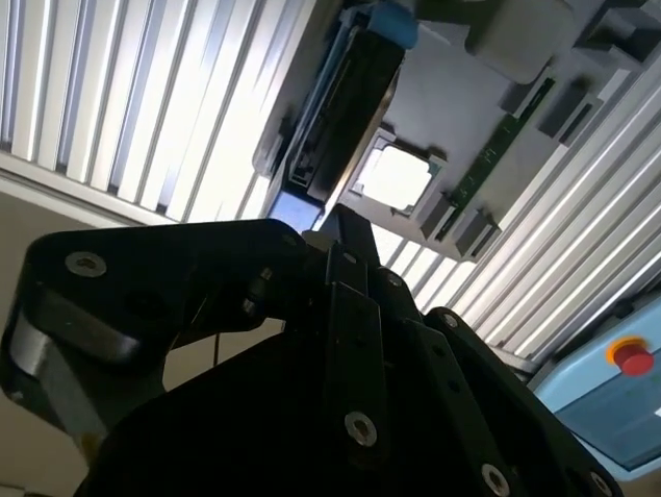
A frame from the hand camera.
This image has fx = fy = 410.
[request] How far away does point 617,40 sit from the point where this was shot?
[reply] About 26.4 centimetres.
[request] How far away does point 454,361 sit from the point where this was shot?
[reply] About 9.2 centimetres.
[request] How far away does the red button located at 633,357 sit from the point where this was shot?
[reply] About 36.9 centimetres.
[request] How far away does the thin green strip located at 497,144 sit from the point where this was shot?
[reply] About 29.5 centimetres.
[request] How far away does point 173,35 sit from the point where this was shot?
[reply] About 27.4 centimetres.
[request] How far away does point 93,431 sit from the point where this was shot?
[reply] About 6.1 centimetres.
